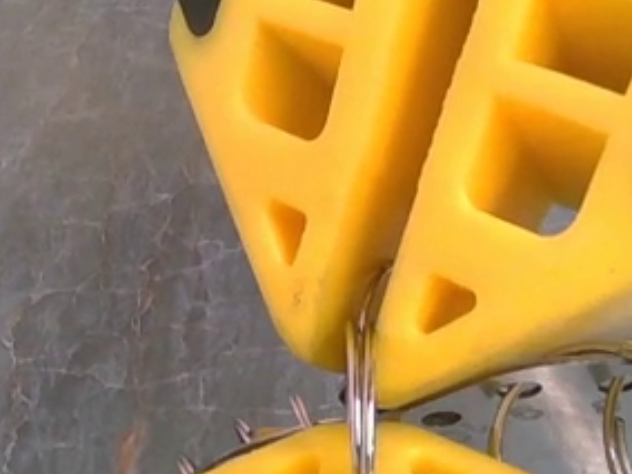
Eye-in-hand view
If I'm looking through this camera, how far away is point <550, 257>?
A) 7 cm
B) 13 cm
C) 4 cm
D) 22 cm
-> A
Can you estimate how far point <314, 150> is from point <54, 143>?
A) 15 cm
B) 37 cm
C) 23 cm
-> C
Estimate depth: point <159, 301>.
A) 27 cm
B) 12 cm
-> A
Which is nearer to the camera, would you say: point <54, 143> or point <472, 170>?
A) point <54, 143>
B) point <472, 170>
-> B
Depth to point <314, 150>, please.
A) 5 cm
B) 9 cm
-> B
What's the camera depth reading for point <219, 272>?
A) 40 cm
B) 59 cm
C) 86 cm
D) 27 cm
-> D
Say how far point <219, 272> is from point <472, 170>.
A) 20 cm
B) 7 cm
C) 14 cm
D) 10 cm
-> A
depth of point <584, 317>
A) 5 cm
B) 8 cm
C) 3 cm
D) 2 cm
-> B
